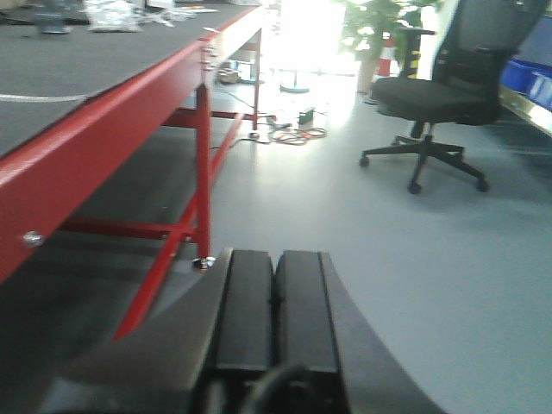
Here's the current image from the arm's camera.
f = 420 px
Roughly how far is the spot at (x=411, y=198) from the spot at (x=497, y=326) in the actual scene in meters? 0.80 m
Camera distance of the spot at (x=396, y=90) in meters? 2.07 m
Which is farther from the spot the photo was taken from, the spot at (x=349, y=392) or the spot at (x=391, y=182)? the spot at (x=391, y=182)
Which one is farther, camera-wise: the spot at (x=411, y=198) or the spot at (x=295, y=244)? the spot at (x=411, y=198)
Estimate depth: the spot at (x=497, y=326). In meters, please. 1.34 m
